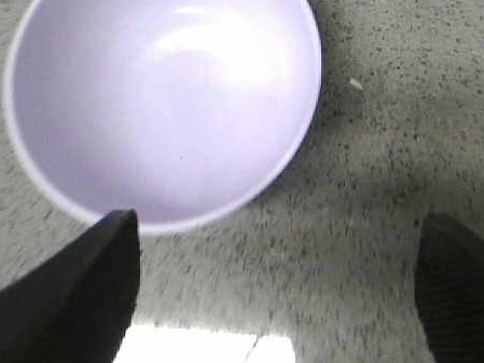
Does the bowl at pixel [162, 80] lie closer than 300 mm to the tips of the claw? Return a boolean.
true
